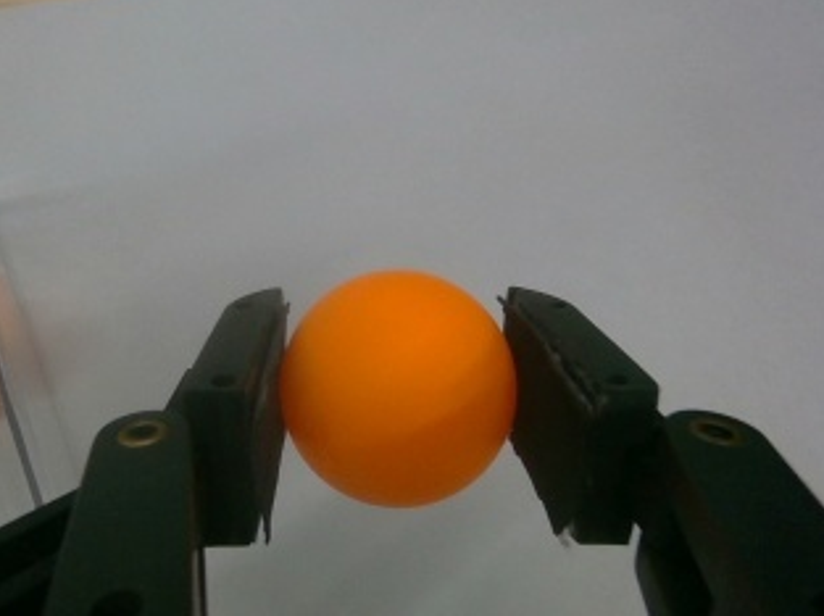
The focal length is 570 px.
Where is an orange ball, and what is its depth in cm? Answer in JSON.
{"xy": [398, 388], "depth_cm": 8.1}
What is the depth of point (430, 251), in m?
0.24
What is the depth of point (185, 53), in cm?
27.1
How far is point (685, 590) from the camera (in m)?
0.06
